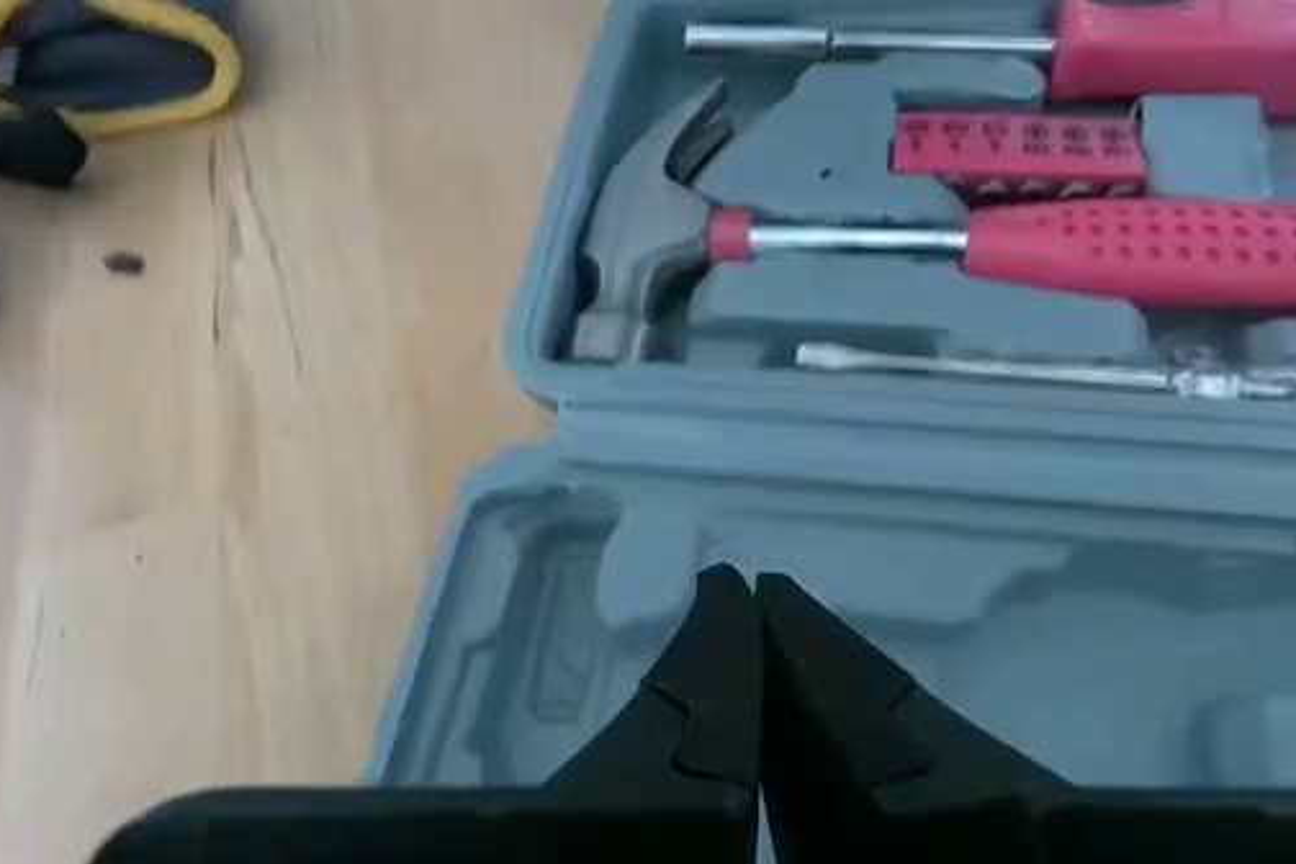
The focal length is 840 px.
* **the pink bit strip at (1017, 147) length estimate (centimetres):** 5.2
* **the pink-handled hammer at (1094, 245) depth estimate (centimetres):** 16.1
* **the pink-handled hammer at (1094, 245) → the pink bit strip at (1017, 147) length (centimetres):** 3.0
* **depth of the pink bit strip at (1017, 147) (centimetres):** 17.5
